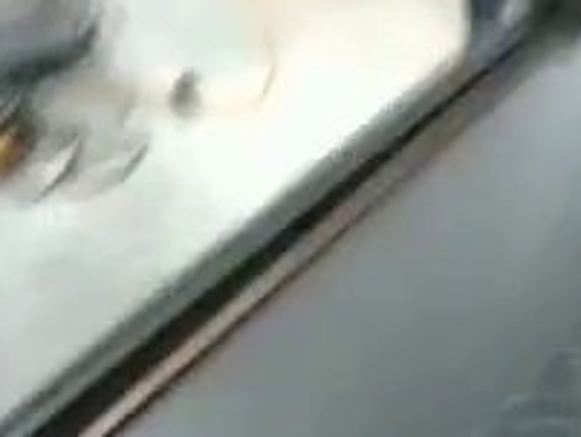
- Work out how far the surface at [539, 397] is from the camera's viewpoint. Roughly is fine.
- The depth of the surface at [539, 397] is 9cm.
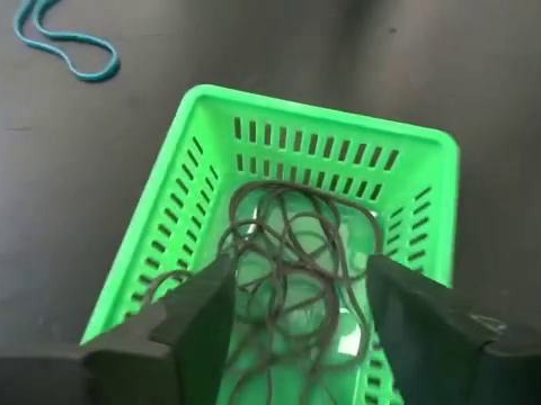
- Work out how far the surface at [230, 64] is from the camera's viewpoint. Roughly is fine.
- The depth of the surface at [230, 64] is 23cm.
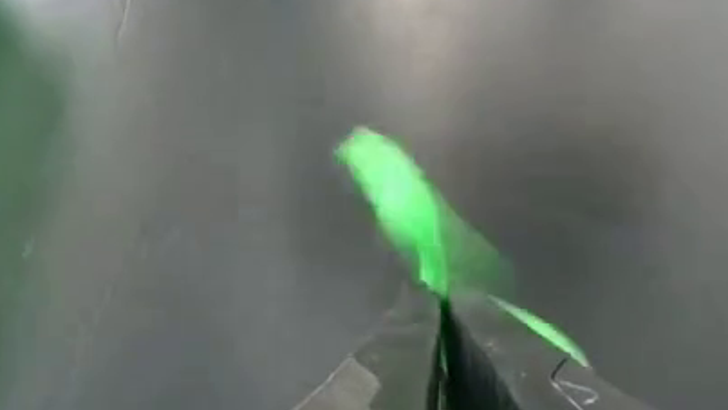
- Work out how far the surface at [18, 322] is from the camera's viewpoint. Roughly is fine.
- The depth of the surface at [18, 322] is 10cm.
